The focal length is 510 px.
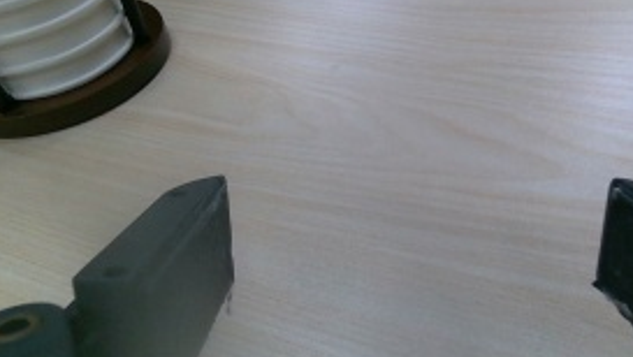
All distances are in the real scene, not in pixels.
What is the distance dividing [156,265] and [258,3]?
0.244 meters

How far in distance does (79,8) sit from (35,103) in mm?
45

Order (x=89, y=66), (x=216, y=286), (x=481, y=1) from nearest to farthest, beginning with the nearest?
1. (x=216, y=286)
2. (x=89, y=66)
3. (x=481, y=1)

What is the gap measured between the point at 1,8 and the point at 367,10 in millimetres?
163

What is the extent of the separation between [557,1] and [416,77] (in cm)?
9.8

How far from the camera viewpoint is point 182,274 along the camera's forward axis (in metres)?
0.081

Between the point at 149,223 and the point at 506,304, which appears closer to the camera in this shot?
the point at 149,223

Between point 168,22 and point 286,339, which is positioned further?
point 168,22

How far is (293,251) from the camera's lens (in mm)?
168

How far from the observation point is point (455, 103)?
207 mm

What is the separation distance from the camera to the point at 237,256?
0.560 feet

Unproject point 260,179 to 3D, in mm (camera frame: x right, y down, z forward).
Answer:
(-20, 0, 194)

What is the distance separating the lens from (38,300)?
0.171 metres

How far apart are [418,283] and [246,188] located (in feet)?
0.244

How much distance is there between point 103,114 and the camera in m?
0.237

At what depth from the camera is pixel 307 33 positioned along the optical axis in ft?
0.856

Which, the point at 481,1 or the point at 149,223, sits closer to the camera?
the point at 149,223

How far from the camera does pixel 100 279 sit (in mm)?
69

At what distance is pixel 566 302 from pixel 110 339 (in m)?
0.123

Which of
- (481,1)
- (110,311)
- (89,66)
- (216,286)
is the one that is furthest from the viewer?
(481,1)

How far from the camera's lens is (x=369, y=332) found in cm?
14.5

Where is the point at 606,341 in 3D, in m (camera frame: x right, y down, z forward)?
(0.079, 0.045, 0.130)

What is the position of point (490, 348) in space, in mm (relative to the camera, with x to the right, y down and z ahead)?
(48, 47, 135)
